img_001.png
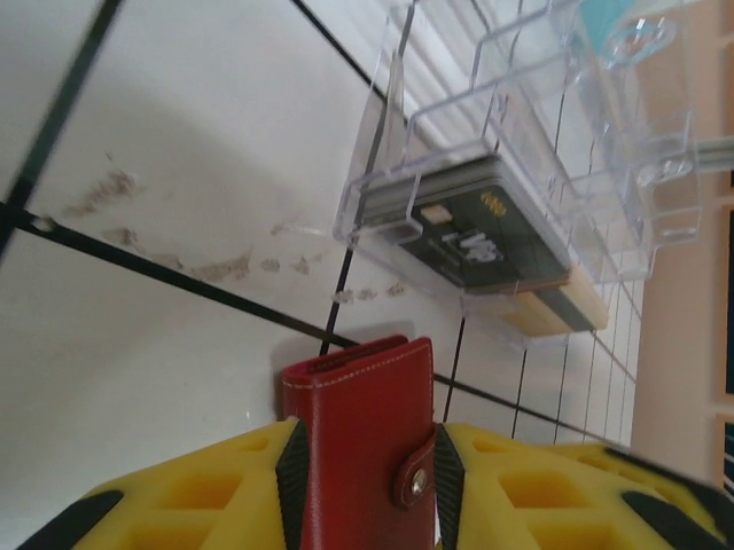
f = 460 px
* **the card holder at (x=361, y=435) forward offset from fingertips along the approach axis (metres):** 0.045
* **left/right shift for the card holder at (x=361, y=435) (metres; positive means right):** -0.003
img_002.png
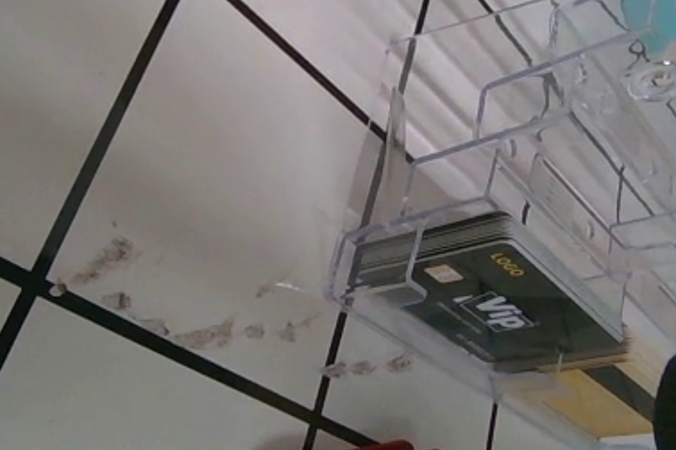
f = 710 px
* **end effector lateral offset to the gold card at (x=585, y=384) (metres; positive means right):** +0.106
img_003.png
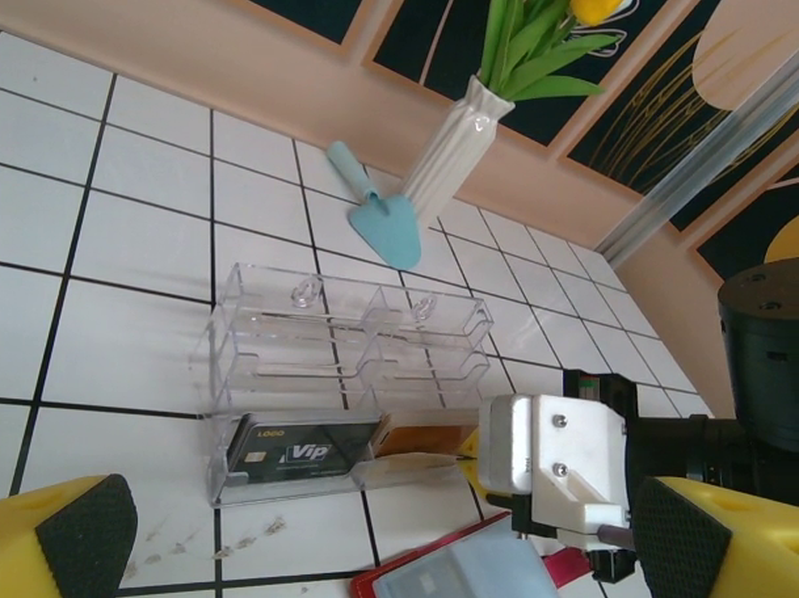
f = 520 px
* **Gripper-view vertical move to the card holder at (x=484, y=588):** down
